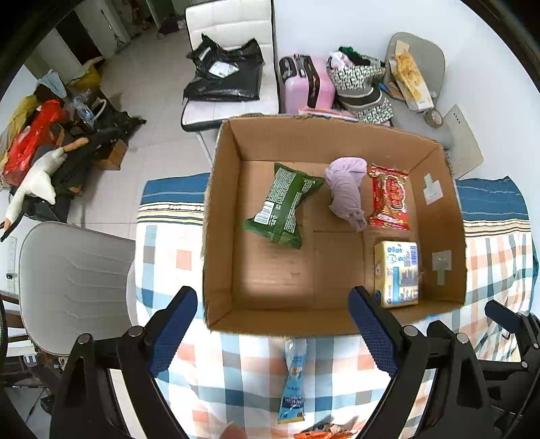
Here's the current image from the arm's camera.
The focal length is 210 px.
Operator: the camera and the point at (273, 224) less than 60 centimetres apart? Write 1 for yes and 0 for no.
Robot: 1
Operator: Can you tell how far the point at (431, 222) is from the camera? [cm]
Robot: 26.1 centimetres
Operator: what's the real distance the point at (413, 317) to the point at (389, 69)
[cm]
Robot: 108.2 centimetres
